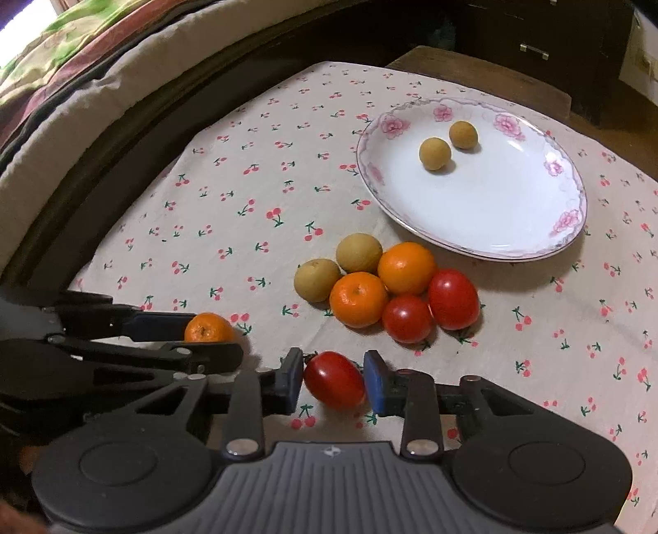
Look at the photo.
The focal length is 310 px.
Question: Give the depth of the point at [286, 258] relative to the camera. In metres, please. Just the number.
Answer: 0.226

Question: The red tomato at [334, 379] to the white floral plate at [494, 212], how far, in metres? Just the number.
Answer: 0.176

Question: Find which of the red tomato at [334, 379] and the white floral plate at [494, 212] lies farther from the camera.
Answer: white floral plate

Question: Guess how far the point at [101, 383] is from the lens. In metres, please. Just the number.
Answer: 0.086

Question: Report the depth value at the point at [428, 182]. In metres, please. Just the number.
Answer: 0.231

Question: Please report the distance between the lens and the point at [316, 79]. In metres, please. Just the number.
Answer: 0.357

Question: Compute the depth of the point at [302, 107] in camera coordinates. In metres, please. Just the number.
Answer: 0.322

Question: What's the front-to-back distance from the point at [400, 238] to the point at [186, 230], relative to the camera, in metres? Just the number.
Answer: 0.038

